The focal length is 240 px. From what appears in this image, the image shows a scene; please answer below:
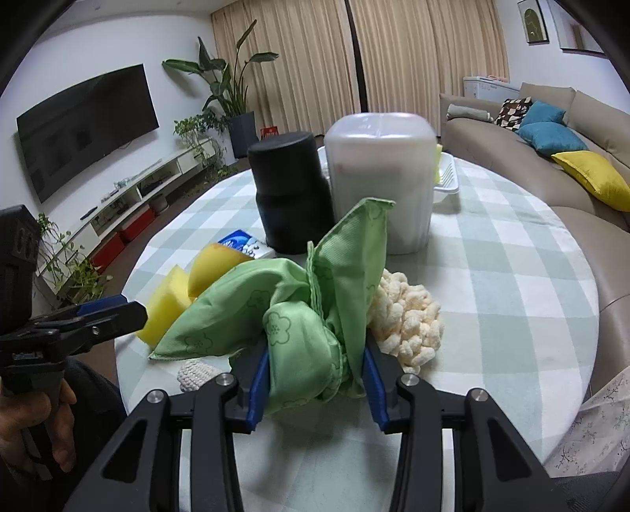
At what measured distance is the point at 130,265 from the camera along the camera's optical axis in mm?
1260

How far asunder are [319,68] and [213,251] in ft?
9.985

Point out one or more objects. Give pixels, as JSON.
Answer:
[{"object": "wall-mounted television", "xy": [86, 126]}, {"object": "curved beige sofa", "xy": [551, 184]}]

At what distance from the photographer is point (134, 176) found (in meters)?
1.500

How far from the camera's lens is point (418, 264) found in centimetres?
21.6

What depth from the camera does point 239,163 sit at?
7.732 ft

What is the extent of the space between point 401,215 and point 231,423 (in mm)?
192

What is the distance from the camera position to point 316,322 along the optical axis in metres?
0.097

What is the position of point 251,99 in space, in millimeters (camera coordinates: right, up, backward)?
(-836, 2290, -2492)

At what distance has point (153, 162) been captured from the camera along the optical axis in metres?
1.734

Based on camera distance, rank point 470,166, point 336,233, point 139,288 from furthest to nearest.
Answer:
1. point 470,166
2. point 139,288
3. point 336,233

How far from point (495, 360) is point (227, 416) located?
6.83 inches

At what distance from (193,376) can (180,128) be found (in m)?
2.480

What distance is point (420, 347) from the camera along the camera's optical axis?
12.2cm

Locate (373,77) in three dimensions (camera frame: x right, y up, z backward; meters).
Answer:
(0.658, 2.208, -2.001)

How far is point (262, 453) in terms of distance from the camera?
4.59 inches

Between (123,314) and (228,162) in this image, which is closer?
(123,314)

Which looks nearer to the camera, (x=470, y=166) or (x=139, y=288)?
(x=139, y=288)
